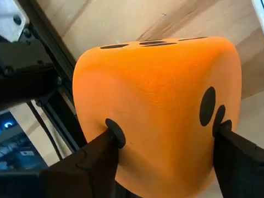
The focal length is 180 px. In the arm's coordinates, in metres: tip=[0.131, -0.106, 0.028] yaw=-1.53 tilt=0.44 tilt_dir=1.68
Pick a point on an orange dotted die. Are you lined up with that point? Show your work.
Orange dotted die: at (155, 104)
Going straight down, the gripper lands at: (162, 131)
Offset right in the image ≈ 0.008 m, ignoring height (the point only appears left of the landing spot because of the viewpoint)
Offset up in the image ≈ 0.032 m
Image right, in the arm's axes = (cos(yaw), sin(yaw)) = (cos(-1.53), sin(-1.53)) = (0.041, -0.999)
Image up, in the arm's axes = (-sin(yaw), cos(yaw)) = (0.999, 0.041)
Move = offset right · image right + offset up · image up = 0.008 · (0.041, -0.999) + 0.032 · (0.999, 0.041) = (0.032, -0.007) m
Goal = tip + move = (0.131, -0.106) + (0.032, -0.007) = (0.163, -0.113) m
Length of the move = √(0.032² + (-0.007)²) = 0.033 m
Lined up (within 0.02 m)? 0.033 ≥ 0.02, so no
